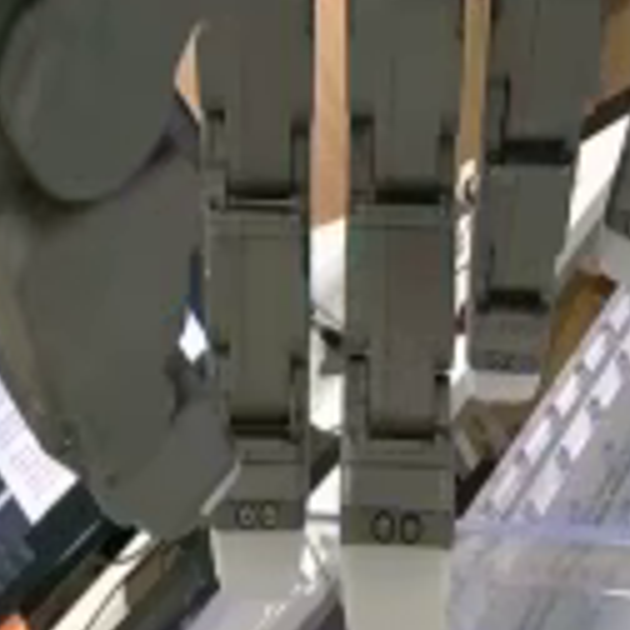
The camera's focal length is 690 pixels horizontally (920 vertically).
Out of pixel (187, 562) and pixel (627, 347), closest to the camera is pixel (627, 347).
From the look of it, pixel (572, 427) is 0.285 m from the camera.
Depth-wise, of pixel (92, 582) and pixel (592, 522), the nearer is pixel (592, 522).
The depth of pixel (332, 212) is 2.857 m.
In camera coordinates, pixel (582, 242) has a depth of 0.739 m.
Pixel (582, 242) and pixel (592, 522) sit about 0.558 m from each other.
